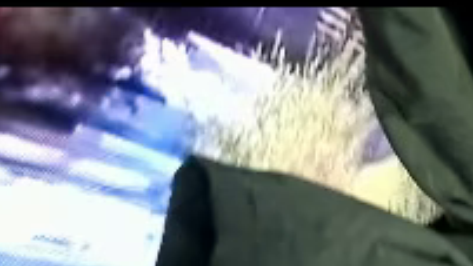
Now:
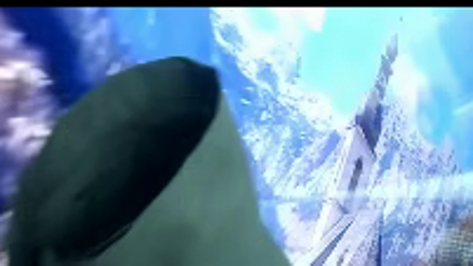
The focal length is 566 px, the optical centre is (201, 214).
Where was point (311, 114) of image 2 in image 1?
out of view
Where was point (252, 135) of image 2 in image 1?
out of view
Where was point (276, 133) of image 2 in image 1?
out of view
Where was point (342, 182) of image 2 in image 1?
out of view
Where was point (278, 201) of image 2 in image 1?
out of view
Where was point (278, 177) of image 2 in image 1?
out of view
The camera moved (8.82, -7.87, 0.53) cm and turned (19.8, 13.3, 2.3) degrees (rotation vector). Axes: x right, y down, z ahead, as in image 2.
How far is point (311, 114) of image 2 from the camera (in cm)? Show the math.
Match in image 1: out of view, so can't triangulate
Depth ≈ 39.5 cm
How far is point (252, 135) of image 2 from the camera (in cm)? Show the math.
Match in image 1: out of view, so can't triangulate
Depth ≈ 34.5 cm
